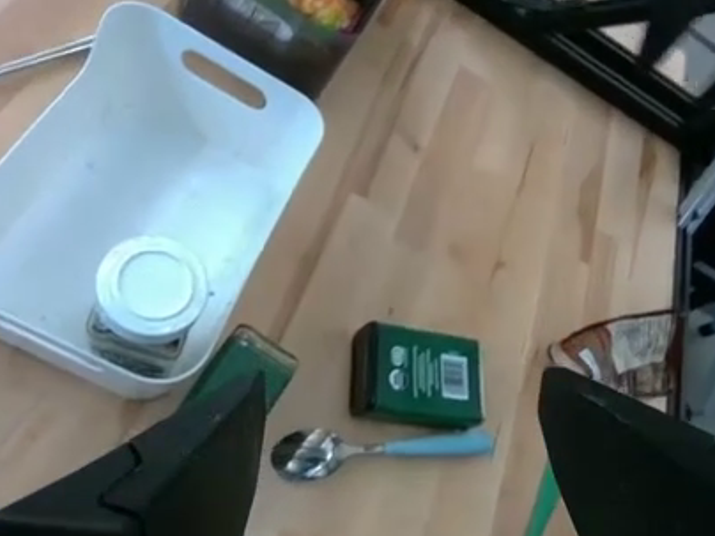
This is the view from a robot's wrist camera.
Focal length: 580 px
Q: what depth is the spot at (374, 324) at
Measure in millimetres.
A: 366
Q: What's the distance to the spot at (514, 451) from the camera position, in millimetres?
A: 401
Q: distance from camera to the spot at (131, 30), in millimetres?
A: 337
Q: I'm checking: the spot at (453, 16) further than 1000 mm from the camera?
A: no
Q: What's the depth of the spot at (22, 262) in this frame, in millimetres?
A: 319
Q: distance from camera to the spot at (545, 508), in millimetres?
A: 391
Q: How far off is the spot at (69, 161) from whoever took this picture, in millimetres?
A: 352
Q: The spot at (22, 262) and the spot at (69, 161): distance, in millimetres?
A: 71
